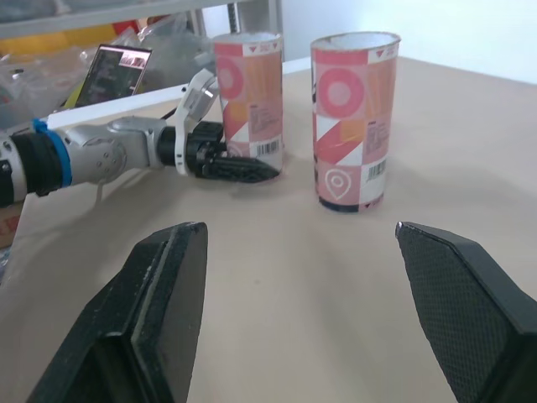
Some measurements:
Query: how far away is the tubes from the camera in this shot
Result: Around 0.258 m.
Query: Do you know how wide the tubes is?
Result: My estimate is 0.063 m.
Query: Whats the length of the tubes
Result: It's 0.156 m long.
